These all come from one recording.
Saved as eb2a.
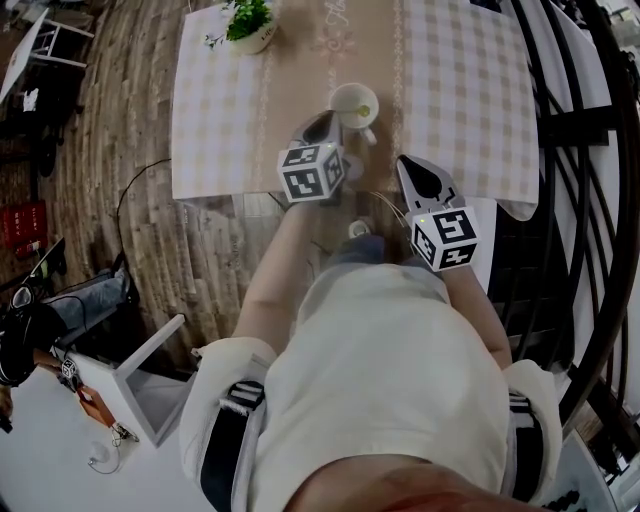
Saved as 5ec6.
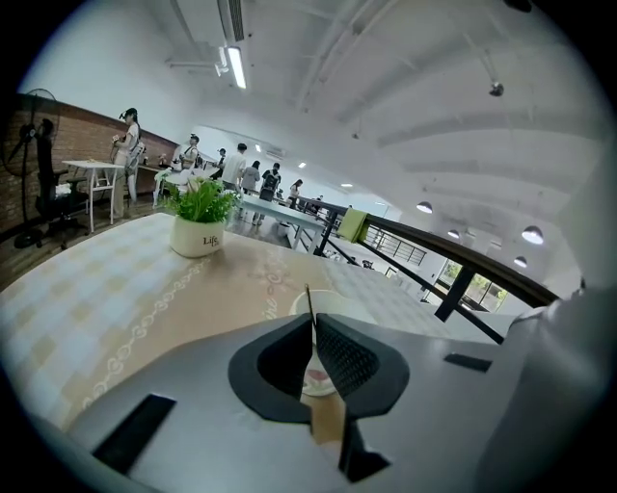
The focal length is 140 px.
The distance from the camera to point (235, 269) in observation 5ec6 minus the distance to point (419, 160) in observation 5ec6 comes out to -2.79 meters.
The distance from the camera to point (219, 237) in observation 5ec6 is 0.30 meters.
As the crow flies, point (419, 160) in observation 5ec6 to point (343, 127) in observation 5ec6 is 2.27 meters.
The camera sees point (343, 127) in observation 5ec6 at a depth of 3.08 meters.
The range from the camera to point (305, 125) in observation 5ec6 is 2.98 meters.
